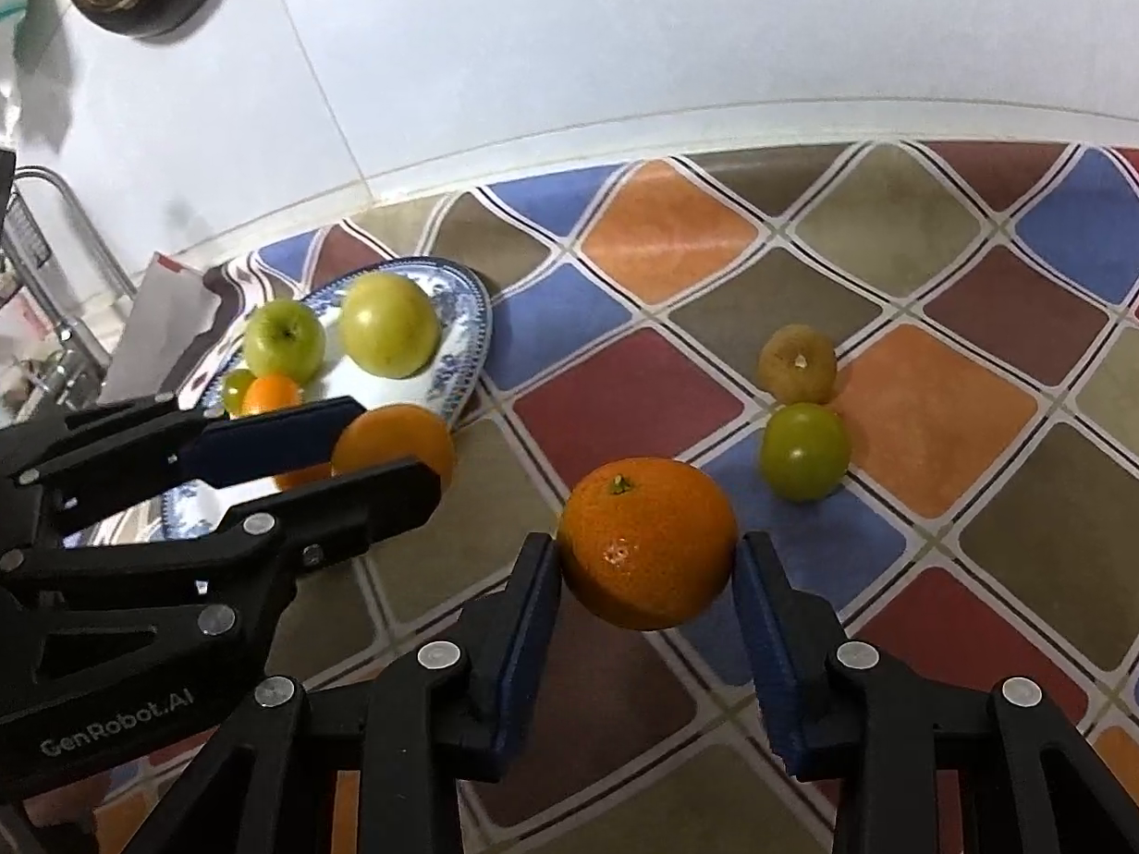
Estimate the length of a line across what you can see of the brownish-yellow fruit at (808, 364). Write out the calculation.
Actual size ≈ 2.6 cm
Opposite edges: (758, 364), (836, 364)
Size in pixels = 836 - 758 = 78 px
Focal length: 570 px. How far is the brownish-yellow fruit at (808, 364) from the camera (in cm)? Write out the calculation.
Distance from the camera = focal length · actual size / size in pixels = 570 · 2.6 / 78 = 19.0 cm
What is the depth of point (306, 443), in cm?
14.1
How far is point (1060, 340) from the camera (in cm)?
18.6
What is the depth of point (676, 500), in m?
0.116
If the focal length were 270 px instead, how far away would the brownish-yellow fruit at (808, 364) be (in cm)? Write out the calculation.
Distance from the camera = focal length · actual size / size in pixels = 270 · 2.6 / 78 = 9.0 cm
